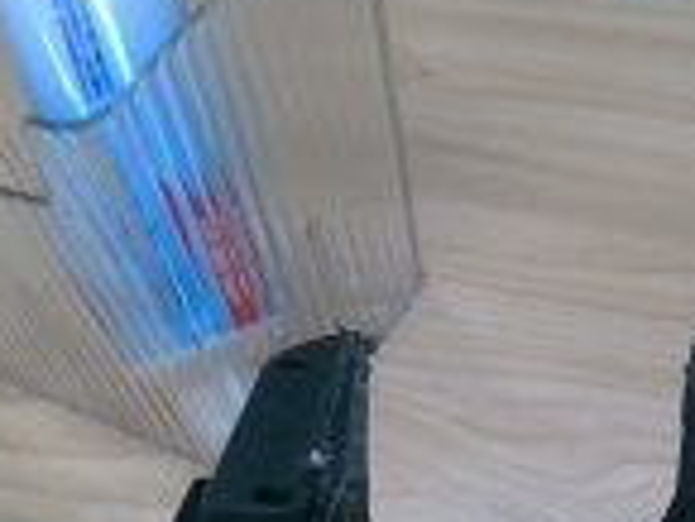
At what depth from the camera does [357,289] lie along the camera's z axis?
25.4cm

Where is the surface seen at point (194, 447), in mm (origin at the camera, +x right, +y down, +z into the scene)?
(-36, 45, 249)

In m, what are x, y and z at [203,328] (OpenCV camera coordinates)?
(-0.029, 0.014, 0.216)

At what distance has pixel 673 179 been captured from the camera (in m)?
0.294

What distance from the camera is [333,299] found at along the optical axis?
24.7 cm

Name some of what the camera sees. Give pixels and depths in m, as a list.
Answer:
- holder (261, 174): 0.212 m

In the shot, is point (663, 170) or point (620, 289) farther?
point (663, 170)

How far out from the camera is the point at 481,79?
355mm

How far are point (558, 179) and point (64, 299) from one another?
14.8cm

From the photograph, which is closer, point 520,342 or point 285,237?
point 285,237

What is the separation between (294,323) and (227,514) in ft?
0.532

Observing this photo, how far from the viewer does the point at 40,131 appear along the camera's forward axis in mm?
178

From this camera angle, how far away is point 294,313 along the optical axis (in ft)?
0.771

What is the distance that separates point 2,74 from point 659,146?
0.597 ft

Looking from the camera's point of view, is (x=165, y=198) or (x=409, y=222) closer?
(x=165, y=198)

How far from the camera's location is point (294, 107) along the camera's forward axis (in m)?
0.215

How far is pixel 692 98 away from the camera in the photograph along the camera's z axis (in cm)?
32.1

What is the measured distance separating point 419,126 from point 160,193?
0.162 metres
